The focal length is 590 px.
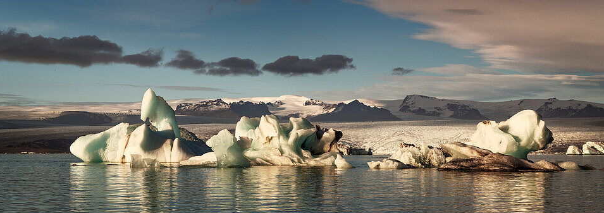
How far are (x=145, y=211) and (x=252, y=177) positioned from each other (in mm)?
14679

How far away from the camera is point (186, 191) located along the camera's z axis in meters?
21.8

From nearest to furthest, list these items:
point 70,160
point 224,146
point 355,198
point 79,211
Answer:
point 79,211 < point 355,198 < point 224,146 < point 70,160

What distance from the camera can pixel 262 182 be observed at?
26116 millimetres

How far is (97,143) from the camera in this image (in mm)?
49519

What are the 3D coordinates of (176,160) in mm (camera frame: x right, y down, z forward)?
(-9863, 4214, 45821)

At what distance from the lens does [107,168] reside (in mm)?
40591

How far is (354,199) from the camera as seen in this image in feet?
62.6

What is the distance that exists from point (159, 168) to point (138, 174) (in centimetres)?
865

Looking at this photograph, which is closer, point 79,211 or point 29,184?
point 79,211

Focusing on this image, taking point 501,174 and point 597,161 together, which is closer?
point 501,174

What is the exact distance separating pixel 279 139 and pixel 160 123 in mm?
12848

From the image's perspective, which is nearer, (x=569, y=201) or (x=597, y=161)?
(x=569, y=201)

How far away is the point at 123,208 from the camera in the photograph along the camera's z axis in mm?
16346

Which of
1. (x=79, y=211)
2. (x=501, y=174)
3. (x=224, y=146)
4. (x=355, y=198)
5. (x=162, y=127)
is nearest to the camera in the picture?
(x=79, y=211)

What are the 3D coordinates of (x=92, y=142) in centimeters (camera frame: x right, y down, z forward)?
(-1773, 306, 4945)

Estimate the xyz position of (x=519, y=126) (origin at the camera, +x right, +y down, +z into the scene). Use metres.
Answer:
(14.99, 1.35, 40.58)

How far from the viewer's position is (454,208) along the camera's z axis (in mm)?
16326

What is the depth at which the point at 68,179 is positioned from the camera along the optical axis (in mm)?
29378

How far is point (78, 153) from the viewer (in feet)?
165

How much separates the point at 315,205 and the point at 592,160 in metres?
53.8

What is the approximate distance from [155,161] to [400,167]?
59.7 feet

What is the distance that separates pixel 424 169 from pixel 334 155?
8.33m
